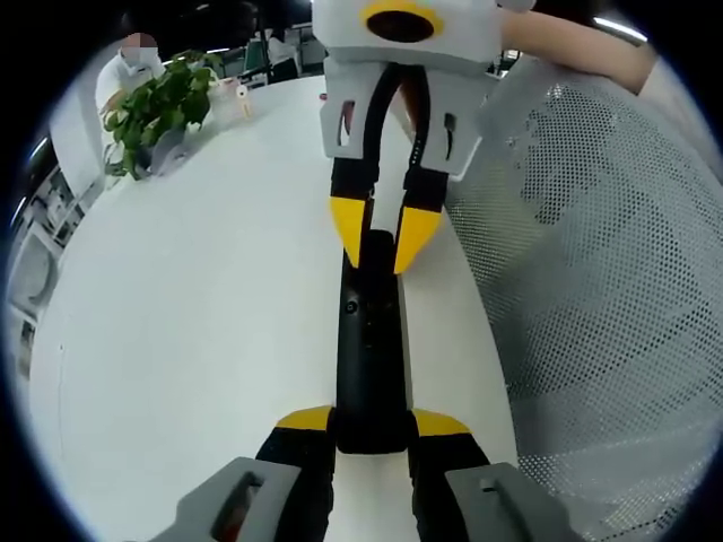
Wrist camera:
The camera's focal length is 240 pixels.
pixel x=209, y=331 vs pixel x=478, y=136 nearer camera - pixel x=478, y=136
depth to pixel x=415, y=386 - 13.4cm
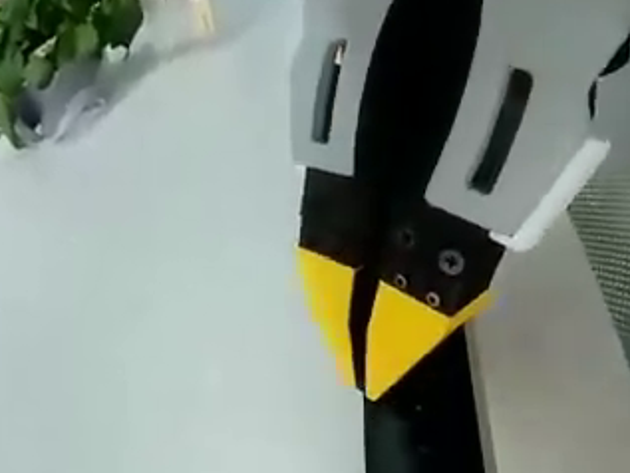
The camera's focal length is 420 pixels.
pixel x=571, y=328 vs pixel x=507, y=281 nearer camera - pixel x=571, y=328
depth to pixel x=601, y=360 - 13.1cm
